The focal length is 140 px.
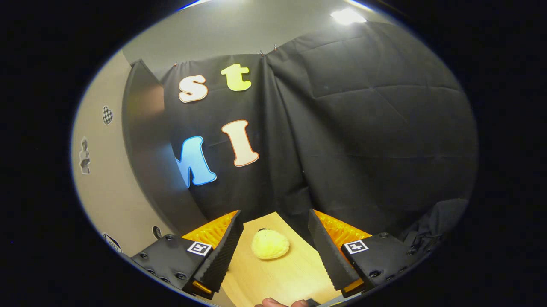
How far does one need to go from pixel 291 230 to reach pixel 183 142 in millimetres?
818

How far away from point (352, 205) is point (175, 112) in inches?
49.60

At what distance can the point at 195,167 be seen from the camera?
2.206 feet

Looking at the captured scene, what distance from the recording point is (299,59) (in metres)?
0.636

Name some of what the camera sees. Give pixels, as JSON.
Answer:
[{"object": "wooden table", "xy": [278, 277]}]

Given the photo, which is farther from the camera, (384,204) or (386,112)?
(384,204)

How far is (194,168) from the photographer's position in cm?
67.0

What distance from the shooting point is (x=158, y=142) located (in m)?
0.324

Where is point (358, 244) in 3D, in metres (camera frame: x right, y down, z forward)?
(0.058, 0.068, 0.061)

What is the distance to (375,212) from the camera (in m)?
0.605

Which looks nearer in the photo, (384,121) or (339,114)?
(384,121)

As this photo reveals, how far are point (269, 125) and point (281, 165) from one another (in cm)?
31.3

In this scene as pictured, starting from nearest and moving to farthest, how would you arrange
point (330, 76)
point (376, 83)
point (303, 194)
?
point (376, 83) < point (330, 76) < point (303, 194)

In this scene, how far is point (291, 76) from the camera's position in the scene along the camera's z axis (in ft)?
2.380

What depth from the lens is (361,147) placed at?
1.957 ft

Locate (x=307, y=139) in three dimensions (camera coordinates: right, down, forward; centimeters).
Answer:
(19.8, -11.7, 78.5)

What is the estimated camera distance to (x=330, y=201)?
2.609 feet

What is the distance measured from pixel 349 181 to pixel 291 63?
912 millimetres
